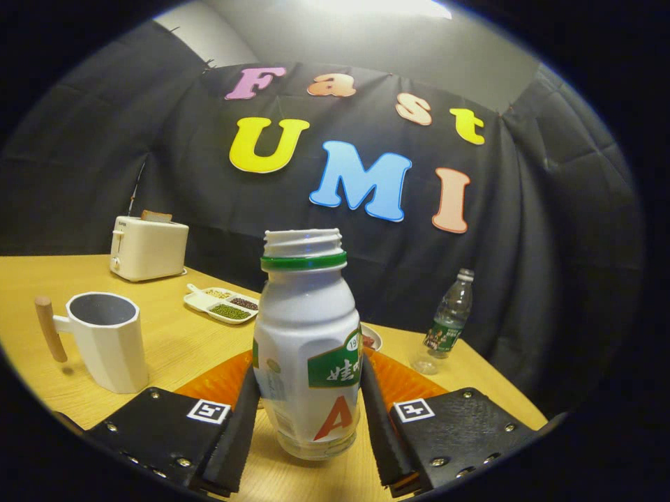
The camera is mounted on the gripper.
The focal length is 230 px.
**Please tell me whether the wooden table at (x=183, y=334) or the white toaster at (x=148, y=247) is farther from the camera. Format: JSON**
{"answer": "white toaster"}

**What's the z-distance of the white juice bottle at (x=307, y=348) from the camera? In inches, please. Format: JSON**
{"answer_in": 3.4}

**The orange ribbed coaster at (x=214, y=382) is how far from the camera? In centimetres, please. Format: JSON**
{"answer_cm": 8.3}

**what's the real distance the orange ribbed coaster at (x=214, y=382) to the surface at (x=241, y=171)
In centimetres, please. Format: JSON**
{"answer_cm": 95.6}

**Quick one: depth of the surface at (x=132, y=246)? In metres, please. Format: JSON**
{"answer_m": 0.396}

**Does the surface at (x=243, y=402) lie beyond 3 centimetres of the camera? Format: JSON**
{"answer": true}

